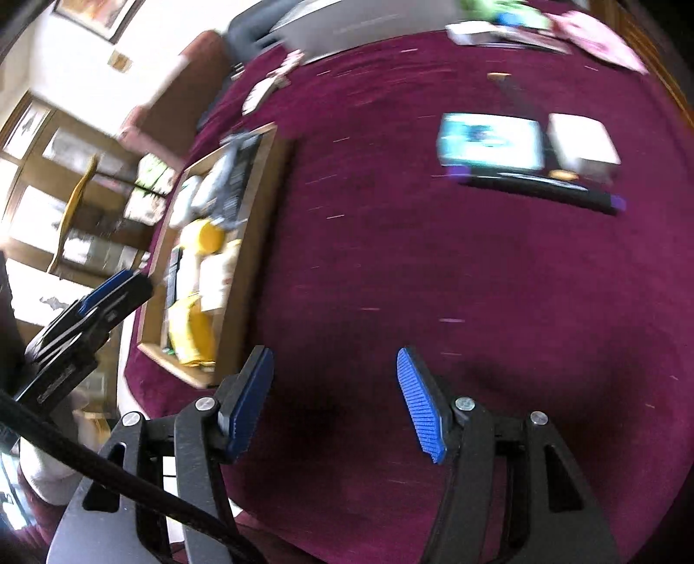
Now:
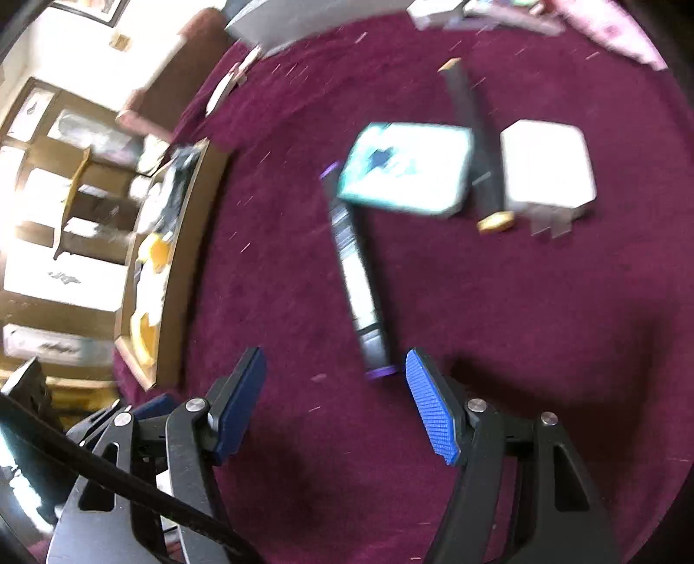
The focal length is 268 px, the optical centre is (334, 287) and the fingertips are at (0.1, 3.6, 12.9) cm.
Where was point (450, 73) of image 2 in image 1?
[500, 80]
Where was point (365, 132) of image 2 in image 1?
[449, 118]
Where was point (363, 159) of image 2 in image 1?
[461, 133]
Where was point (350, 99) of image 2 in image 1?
[415, 97]
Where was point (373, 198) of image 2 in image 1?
[478, 161]
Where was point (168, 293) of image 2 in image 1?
[237, 271]
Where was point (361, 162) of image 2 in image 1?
[460, 135]
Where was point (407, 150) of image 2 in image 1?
[492, 128]
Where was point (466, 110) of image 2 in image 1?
[523, 106]
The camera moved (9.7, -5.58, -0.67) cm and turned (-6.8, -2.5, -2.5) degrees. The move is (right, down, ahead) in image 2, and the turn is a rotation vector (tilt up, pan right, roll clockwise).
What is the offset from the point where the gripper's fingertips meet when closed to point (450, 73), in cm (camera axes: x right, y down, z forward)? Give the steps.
Same point in image 1: (500, 80)
Lens distortion: too large to triangulate
Depth by eye ≈ 14.0 cm
Right of the camera ≈ 8.8 cm
Down from the camera ≈ -16.2 cm
Offset = (right, down, depth) - fingertips = (8.8, -16.2, 14.0) - (0.1, 3.6, 12.9) = (8.7, -19.8, 1.1) cm
Would the fingertips close on that exact spot? no
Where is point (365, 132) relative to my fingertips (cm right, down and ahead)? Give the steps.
Same point in image 1: (449, 118)
Lens distortion: too large to triangulate
Depth by eye ≈ 16.5 cm
Right of the camera ≈ 2.2 cm
Down from the camera ≈ -10.8 cm
Offset = (right, down, depth) - fingertips = (2.2, -10.8, 16.5) - (0.1, 3.6, 12.9) = (2.1, -14.4, 3.6) cm
Would the fingertips close on that exact spot? no
